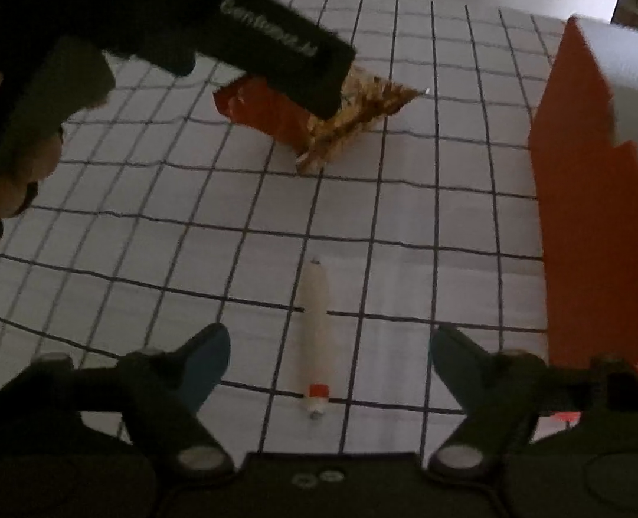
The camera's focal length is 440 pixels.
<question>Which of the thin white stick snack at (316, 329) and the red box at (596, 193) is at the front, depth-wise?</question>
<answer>red box</answer>
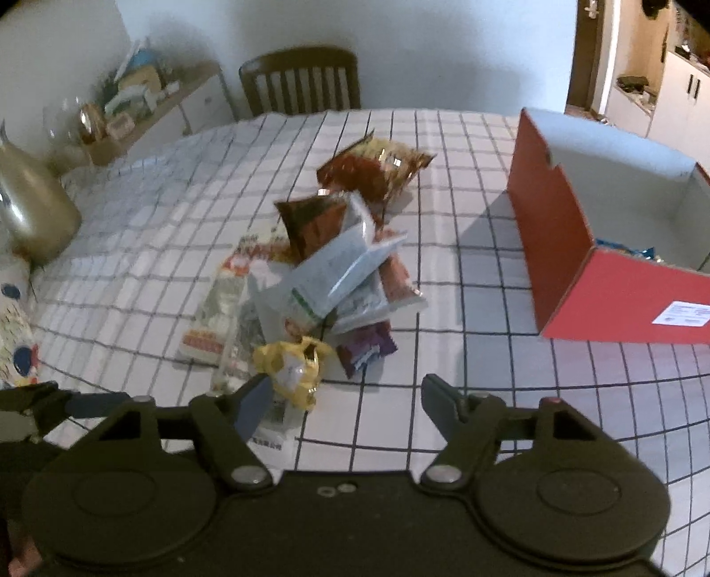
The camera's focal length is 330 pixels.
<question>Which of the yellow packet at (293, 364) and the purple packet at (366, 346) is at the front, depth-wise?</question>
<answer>yellow packet</answer>
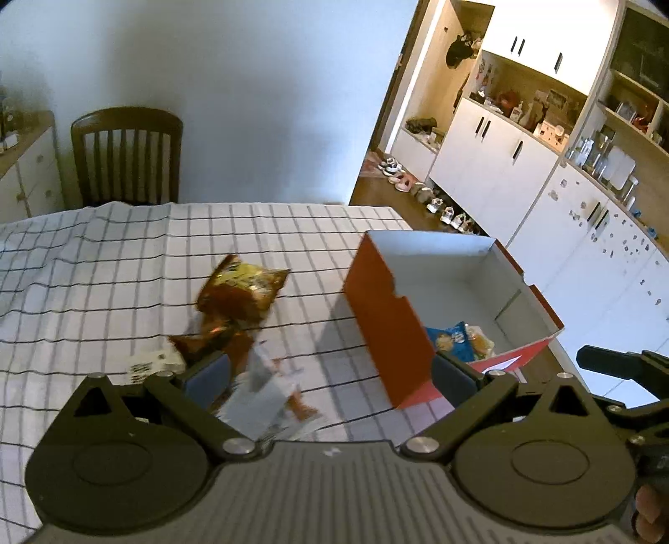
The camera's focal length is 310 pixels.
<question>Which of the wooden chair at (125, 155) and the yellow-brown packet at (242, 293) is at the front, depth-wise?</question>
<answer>yellow-brown packet</answer>
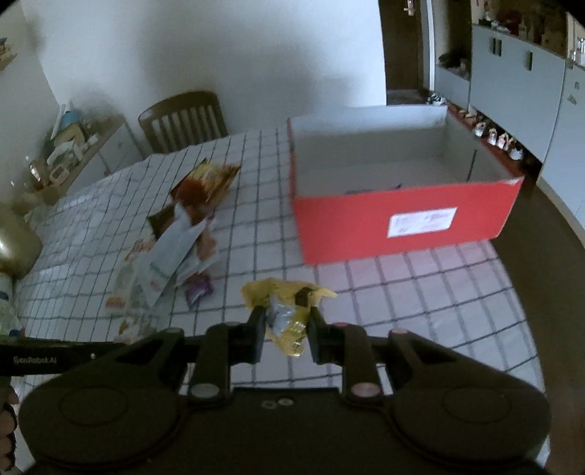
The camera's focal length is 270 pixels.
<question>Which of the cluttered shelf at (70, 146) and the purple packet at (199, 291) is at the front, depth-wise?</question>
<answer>purple packet</answer>
